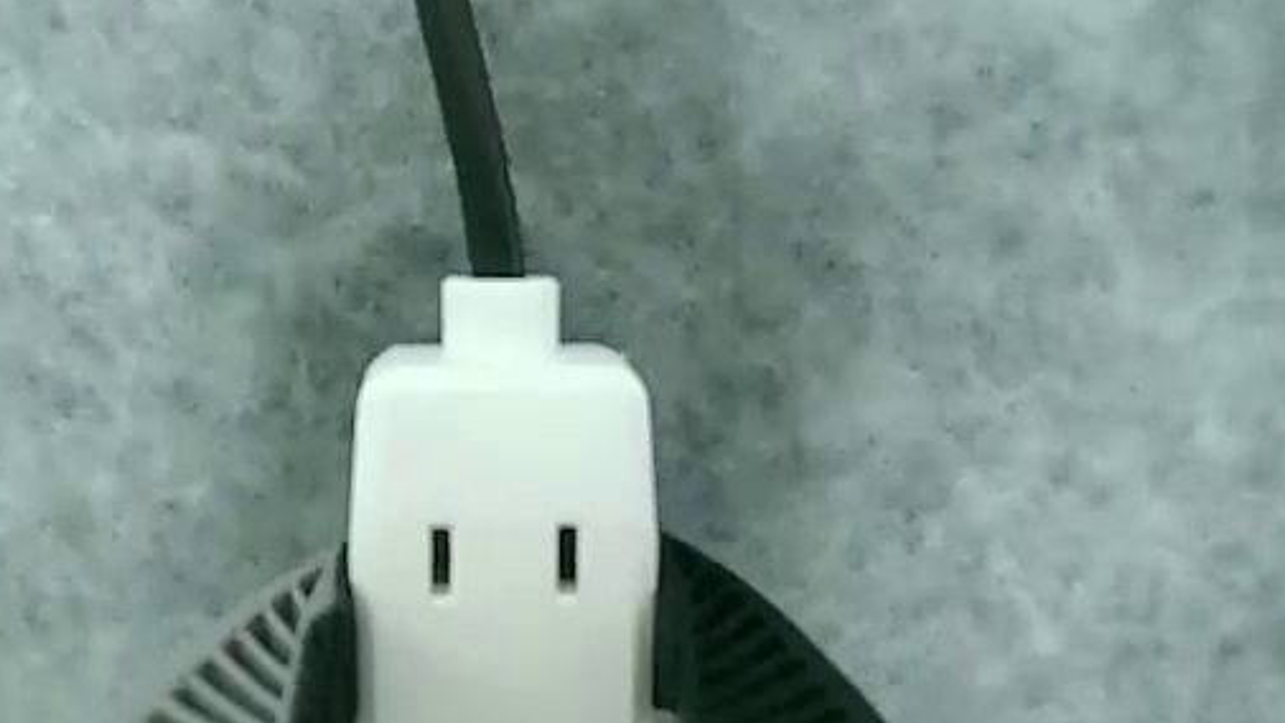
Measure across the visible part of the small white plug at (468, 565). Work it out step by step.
True size ≈ 3.1 cm
Edges: (349, 565), (657, 565)
Size in the image = 657 - 349 = 308 px
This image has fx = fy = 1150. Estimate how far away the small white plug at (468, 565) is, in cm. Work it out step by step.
Distance = focal length * true size / size in the image = 1150 * 3.1 / 308 = 11.6 cm
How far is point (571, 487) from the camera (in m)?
0.115
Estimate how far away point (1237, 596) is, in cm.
15.6
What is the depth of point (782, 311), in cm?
14.3
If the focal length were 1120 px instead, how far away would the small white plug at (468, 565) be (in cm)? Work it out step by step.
Distance = focal length * true size / size in the image = 1120 * 3.1 / 308 = 11.3 cm
